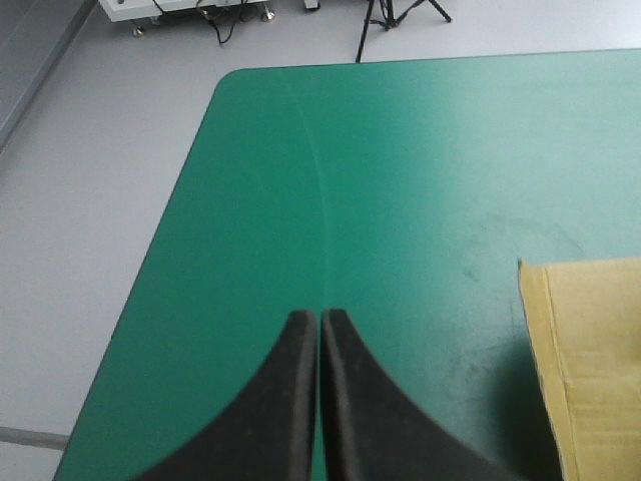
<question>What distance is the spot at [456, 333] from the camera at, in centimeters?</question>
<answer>40.3cm.</answer>
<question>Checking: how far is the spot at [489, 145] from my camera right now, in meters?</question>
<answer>0.498m.</answer>
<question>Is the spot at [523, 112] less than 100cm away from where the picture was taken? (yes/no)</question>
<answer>Yes.</answer>
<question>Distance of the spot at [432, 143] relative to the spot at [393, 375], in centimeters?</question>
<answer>24.3cm.</answer>
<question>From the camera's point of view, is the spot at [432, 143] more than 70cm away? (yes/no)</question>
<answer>No.</answer>
